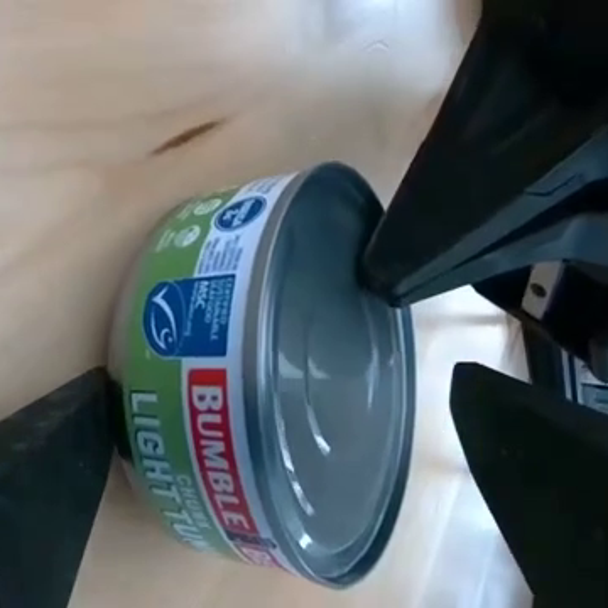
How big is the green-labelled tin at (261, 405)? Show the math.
Real size ≈ 7.3 cm
Opposite edges: (261, 181), (261, 563)
Size in the image = 563 - 181 = 382 px
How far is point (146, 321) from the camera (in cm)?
10.2
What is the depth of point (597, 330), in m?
0.189
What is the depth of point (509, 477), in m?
0.088
